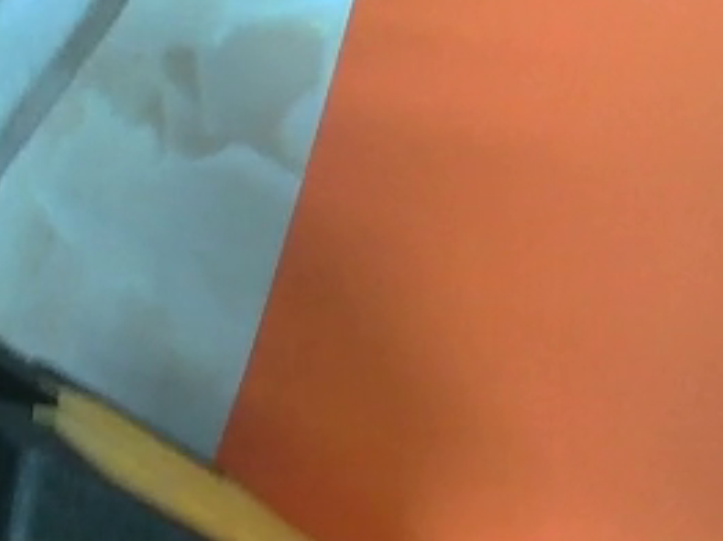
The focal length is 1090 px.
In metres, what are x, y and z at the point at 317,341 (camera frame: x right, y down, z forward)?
(-0.008, 0.012, 0.188)

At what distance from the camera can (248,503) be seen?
178mm

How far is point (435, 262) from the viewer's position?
17.9cm

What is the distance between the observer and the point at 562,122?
17.2 centimetres

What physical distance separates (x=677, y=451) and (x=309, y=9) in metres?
0.100

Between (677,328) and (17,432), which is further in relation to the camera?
(677,328)

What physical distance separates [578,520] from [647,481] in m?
0.011

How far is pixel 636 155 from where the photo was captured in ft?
0.541

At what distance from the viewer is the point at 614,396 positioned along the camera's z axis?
16.0cm

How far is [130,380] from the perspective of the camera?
0.209m

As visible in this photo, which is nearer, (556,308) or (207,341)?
(556,308)

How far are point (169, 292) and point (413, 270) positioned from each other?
2.07 inches

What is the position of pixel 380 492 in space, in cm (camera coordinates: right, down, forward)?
(0.3, 3.6, 17.6)

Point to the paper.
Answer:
[614, 344]

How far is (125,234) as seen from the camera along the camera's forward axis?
21.7 centimetres

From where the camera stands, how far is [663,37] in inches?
6.52

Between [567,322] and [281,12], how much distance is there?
3.19 inches

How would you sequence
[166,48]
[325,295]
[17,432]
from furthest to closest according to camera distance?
[166,48] → [325,295] → [17,432]
